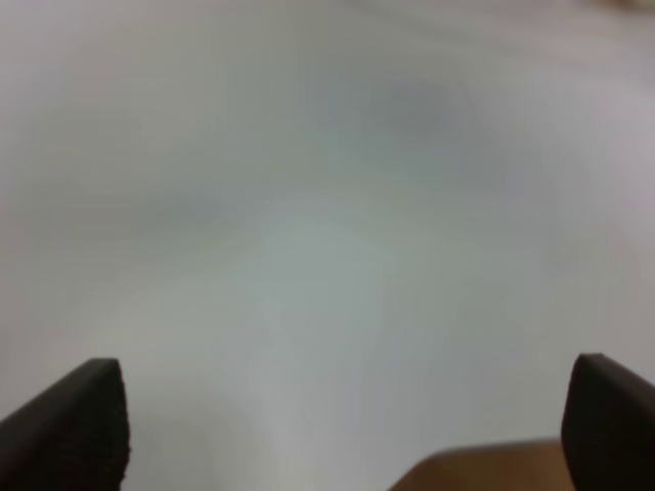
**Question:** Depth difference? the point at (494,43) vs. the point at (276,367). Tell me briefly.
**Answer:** Around 2.6 in deeper.

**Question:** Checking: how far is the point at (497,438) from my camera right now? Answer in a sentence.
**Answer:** The point at (497,438) sits about 14.4 in away.

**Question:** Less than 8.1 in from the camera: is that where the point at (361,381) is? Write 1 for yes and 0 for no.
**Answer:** 0

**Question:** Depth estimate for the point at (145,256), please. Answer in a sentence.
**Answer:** I'd estimate 14.9 in.

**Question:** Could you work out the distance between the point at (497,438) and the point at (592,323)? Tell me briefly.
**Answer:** roughly 3.7 in

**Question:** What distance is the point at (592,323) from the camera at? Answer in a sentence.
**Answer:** It's roughly 15.3 in from the lens.

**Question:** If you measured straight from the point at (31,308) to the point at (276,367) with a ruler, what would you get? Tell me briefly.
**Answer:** Around 5.8 in, point to point.

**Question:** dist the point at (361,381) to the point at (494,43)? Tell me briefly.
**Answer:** Looks like 9.7 in.

